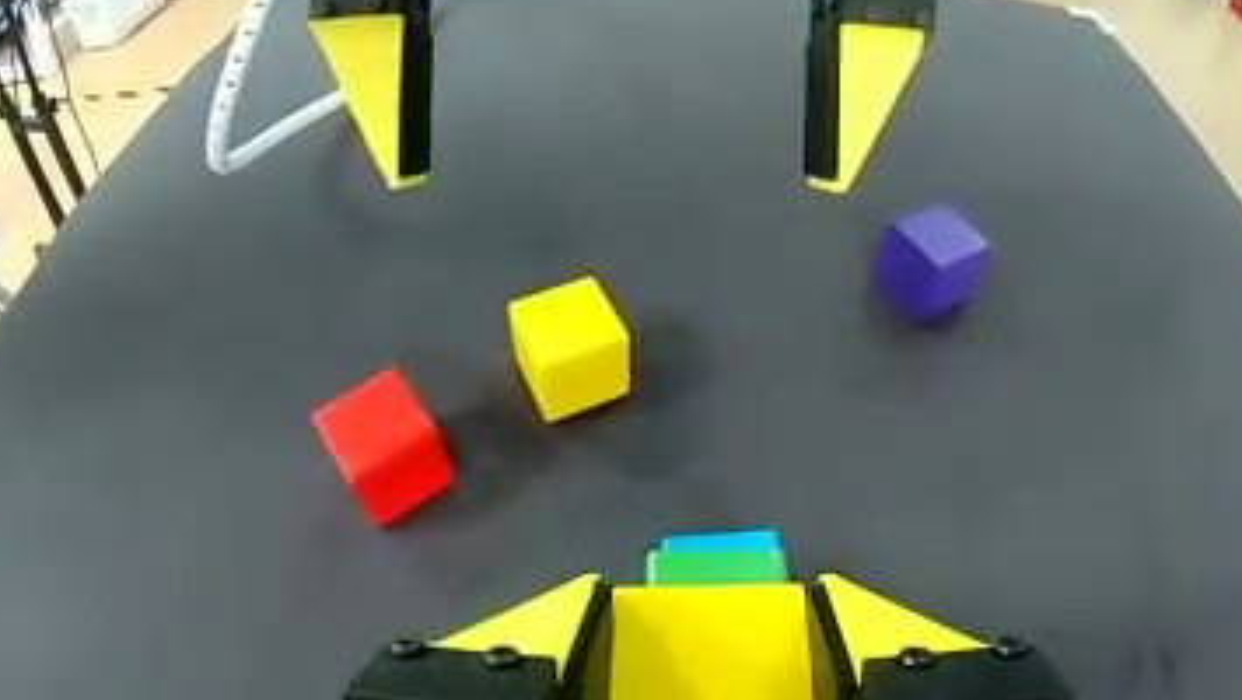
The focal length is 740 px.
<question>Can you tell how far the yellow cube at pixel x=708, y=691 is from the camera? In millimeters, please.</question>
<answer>Close to 98 millimeters.</answer>
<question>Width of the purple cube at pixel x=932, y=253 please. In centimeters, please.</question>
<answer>Probably around 4.5 centimeters.</answer>
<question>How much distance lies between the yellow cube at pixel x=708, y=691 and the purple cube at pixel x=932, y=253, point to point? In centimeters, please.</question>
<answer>I get 20.4 centimeters.</answer>
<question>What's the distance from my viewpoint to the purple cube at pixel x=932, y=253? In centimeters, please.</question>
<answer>Roughly 27.0 centimeters.</answer>
